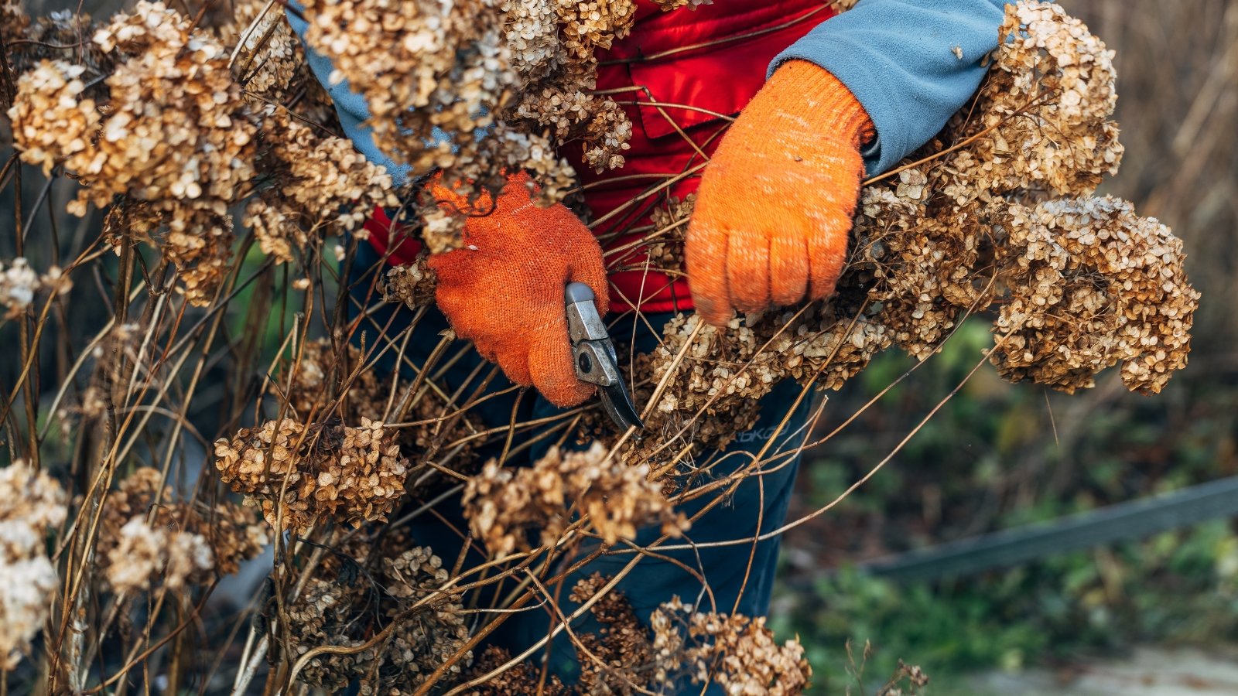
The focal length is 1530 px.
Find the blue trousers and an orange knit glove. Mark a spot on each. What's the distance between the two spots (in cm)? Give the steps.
Blue trousers: at (650, 574), depth ≈ 113.8 cm
Orange knit glove: at (779, 197), depth ≈ 95.6 cm
Difference in the image plane ≈ 27.5 cm
Depth difference = 113.8 - 95.6 = 18.2 cm
Straight-line distance = sqrt(difference in the image plane^2 + depth difference^2) = sqrt(27.5^2 + 18.2^2) = 33.0 cm
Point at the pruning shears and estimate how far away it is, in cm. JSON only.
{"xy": [597, 356], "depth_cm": 99.1}
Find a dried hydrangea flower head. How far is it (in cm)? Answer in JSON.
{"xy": [563, 494], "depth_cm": 81.8}
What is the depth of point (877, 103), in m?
0.981
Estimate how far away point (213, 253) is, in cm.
86.3
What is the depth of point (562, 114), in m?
0.981
